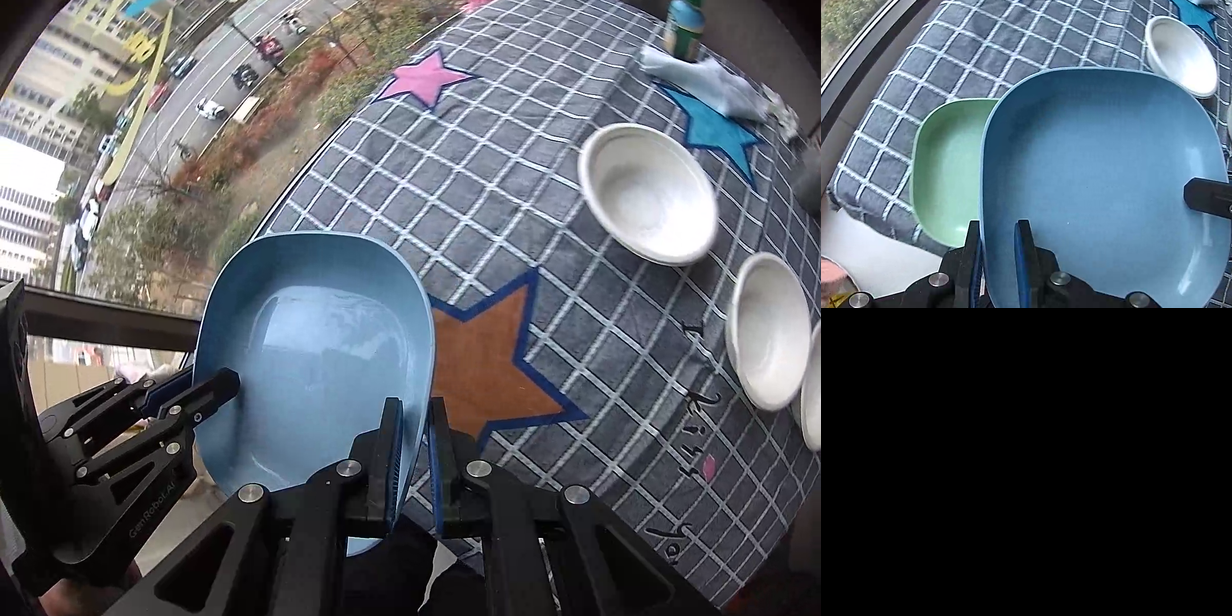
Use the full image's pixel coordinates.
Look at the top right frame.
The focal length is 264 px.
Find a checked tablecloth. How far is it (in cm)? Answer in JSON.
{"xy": [1046, 14], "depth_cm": 30.9}
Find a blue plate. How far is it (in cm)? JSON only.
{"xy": [1102, 180], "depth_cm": 13.1}
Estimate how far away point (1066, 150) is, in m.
0.134
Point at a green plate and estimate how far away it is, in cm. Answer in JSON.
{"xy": [949, 166], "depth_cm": 25.0}
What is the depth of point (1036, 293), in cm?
7.2
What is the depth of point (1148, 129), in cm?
13.6
